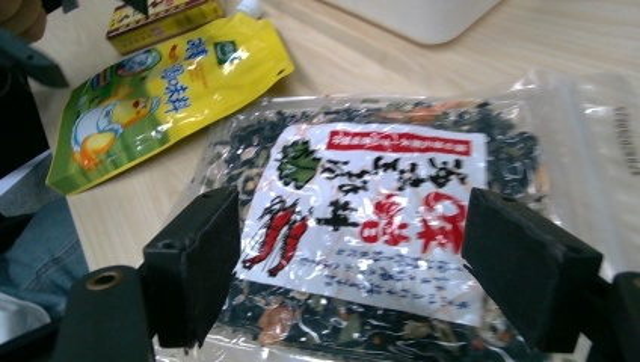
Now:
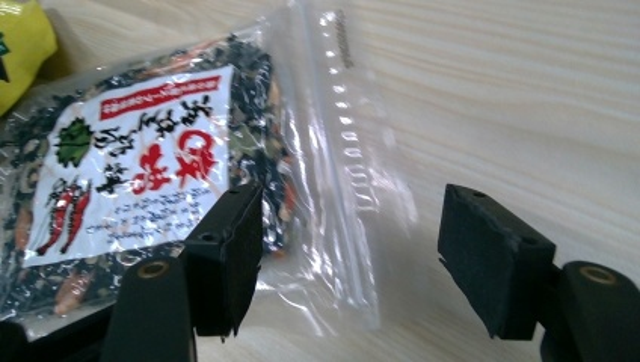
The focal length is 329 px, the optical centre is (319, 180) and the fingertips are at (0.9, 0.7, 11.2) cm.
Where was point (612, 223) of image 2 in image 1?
out of view
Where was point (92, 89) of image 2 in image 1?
[320, 115]
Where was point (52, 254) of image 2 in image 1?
[258, 271]
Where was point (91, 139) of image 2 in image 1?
[317, 166]
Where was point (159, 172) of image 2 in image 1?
[396, 227]
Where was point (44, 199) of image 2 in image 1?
[258, 212]
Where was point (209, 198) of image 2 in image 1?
[460, 277]
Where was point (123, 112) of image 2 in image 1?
[354, 148]
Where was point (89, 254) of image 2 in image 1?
[301, 288]
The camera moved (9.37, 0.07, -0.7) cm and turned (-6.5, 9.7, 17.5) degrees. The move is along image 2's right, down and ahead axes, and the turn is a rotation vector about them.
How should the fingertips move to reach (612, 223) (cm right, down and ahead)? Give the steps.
Same point in image 1: out of view, so can't triangulate
Depth ≈ 12.5 cm
Right of the camera = (x - centre x) · depth / focal length = (612 - 319) · 12.5 / 329 = 11.1 cm
Down from the camera = (y - centre y) · depth / focal length = (223 - 180) · 12.5 / 329 = 1.6 cm
Offset = (right, down, depth) - fingertips = (11.1, 1.6, 12.5) - (0.9, 0.7, 11.2) = (10.2, 0.9, 1.3) cm
Is that point where the fingertips would close? no
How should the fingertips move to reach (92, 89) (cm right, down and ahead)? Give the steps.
Same point in image 1: (320, 115)
Lens distortion: small
Without the rotation = (320, 115) rotated by (6.5, -9.7, -17.5) degrees = (237, 86)
Disparity in x = 237 - 92 = 145 px
Pixels from centre = 237 - 319 = -82 px
Depth = (focal length · move right - pixels from centre · move ahead) / disparity = (329 · 9.37 - (-82) · (-0.7)) / 145 = (3082.73 - 57.4) / 145 = 3025.33 / 145 = 20.9 cm
Right of the camera ≈ -14.6 cm
Down from the camera ≈ -5.8 cm
Offset = (right, down, depth) - fingertips = (-14.6, -5.8, 20.9) - (0.9, 0.7, 11.2) = (-15.5, -6.5, 9.7) cm
Is that point where the fingertips would close? no
